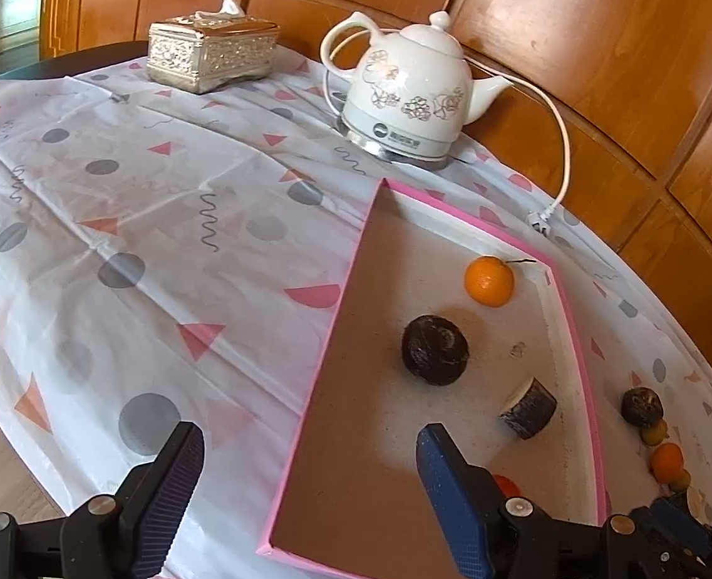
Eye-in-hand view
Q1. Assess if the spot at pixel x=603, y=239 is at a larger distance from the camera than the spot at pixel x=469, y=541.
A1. yep

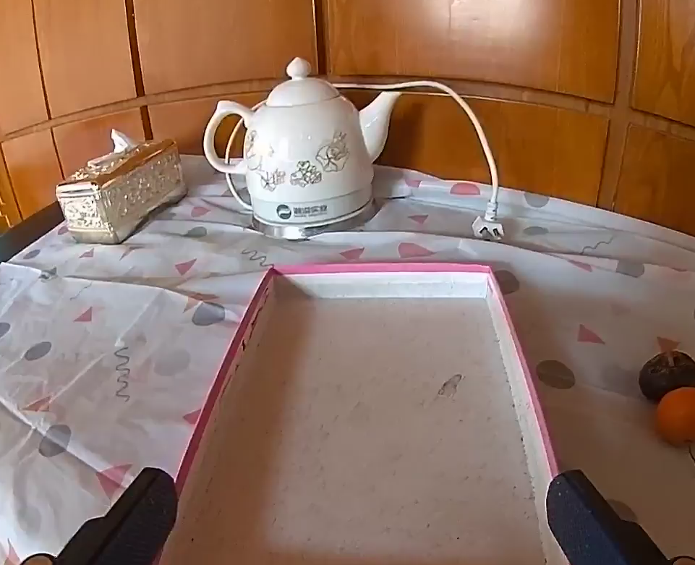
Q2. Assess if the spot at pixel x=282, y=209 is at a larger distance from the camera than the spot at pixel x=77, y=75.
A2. nope

